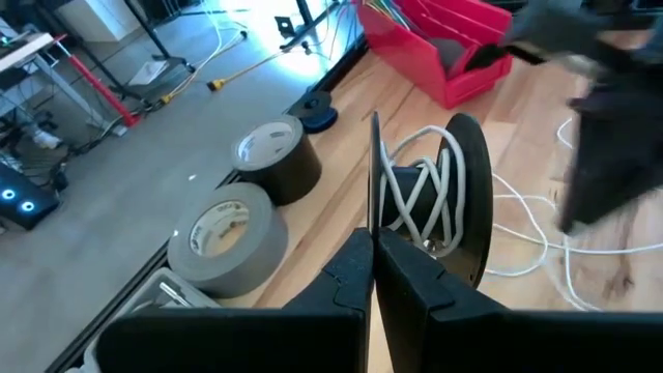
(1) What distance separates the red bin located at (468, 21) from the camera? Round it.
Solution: 52 cm
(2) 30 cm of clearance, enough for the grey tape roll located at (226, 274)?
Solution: yes
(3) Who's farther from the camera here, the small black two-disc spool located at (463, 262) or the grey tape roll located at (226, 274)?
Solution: the grey tape roll
